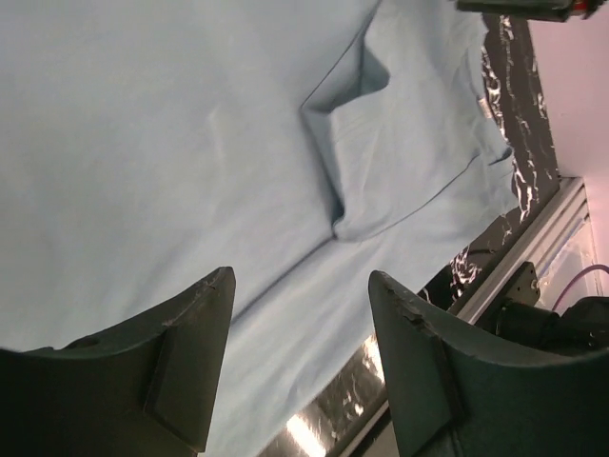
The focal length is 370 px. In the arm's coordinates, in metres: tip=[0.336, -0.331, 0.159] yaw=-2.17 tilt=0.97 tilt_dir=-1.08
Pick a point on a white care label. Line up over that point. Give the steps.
White care label: pixel (482, 102)
Spot straight below the gripper: (191, 249)
Error right in the picture ≈ 0.339 m
Error up in the picture ≈ 0.162 m
Picture right, in the arm's axes = (cos(yaw), sin(yaw)) = (cos(-2.17), sin(-2.17)) = (-0.564, -0.826)
Picture up, in the arm's axes = (-sin(yaw), cos(yaw)) = (0.826, -0.564)
Move = error right · picture right + error up · picture up = 0.339 · (-0.564, -0.826) + 0.162 · (0.826, -0.564) = (-0.057, -0.371) m
New position = tip + move = (0.336, -0.331) + (-0.057, -0.371) = (0.279, -0.702) m
Distance to move = √((-0.057)² + (-0.371)²) = 0.375 m
Lined up before the move (within 0.02 m)? 0.375 ≥ 0.02, so no
